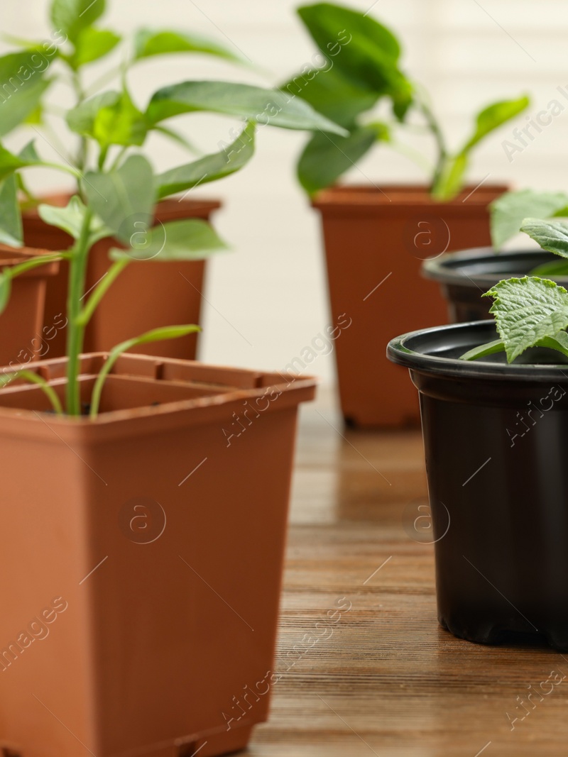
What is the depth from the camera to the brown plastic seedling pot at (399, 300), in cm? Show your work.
Opposite edges: (409, 184), (409, 425)
Physical size across the line of sight ≈ 11.2 cm
Size in pixels = 425 - 184 = 241 px
Focal length ≈ 3120 px
Distance from the camera = focal length × physical size / size in pixels = 3120 × 11.2 / 241 = 145.0 cm
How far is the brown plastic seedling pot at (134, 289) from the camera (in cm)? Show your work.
Opposite edges: (22, 213), (213, 212)
Physical size across the line of sight ≈ 8.4 cm
Size in pixels = √((213 - 22)² + (213 - 212)²) = 191 px
Distance from the camera = focal length × physical size / size in pixels = 3120 × 8.4 / 191 = 137.2 cm
